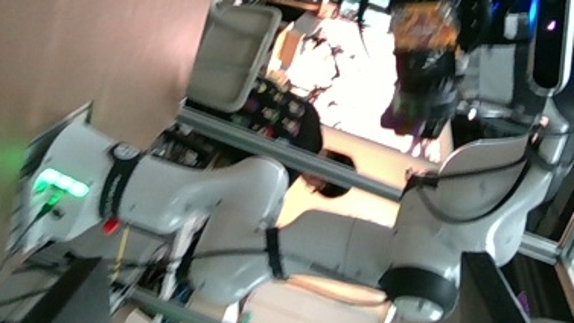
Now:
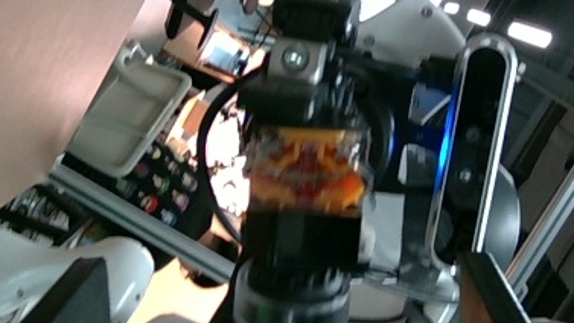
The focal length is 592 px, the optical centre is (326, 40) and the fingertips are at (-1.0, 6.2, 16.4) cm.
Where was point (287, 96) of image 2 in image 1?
out of view
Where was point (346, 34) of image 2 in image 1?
out of view
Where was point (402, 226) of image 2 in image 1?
[513, 71]
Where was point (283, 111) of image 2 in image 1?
out of view
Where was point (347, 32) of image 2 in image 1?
out of view
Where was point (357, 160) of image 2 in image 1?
[450, 16]
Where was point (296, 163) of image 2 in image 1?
[416, 23]
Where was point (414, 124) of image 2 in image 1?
out of view
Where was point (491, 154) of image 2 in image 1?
[566, 8]
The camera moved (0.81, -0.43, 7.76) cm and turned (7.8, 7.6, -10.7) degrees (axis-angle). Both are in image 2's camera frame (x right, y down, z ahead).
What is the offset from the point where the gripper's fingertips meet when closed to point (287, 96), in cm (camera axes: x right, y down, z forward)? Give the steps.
Match in image 1: out of view, so can't triangulate
Estimated depth ≈ 20.2 cm
Right of the camera = (x - centre x) × depth / focal length = (287 - 326) × 20.2 / 592 = -1.3 cm
Down from the camera = (y - centre y) × depth / focal length = (96 - 40) × 20.2 / 592 = 1.9 cm
From the fingertips = (right, down, depth) - fingertips = (-1.3, 1.9, 20.2) - (-1.0, 6.2, 16.4) = (-0.3, -4.3, 3.8) cm
Between the fingers? no
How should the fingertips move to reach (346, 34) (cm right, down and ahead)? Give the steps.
Match in image 1: out of view, so can't triangulate
Estimated depth ≈ 22.3 cm
Right of the camera = (x - centre x) × depth / focal length = (346 - 326) × 22.3 / 592 = 0.8 cm
Down from the camera = (y - centre y) × depth / focal length = (34 - 40) × 22.3 / 592 = -0.2 cm
From the fingertips = (right, down, depth) - fingertips = (0.8, -0.2, 22.3) - (-1.0, 6.2, 16.4) = (1.8, -6.4, 5.9) cm
Between the fingers? no
